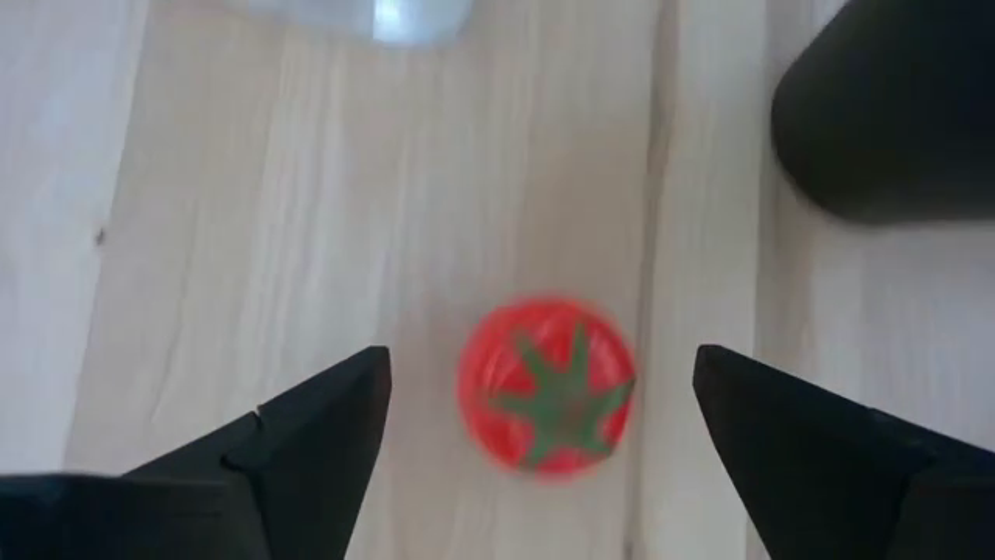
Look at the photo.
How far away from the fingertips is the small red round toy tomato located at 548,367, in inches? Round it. 1 inch
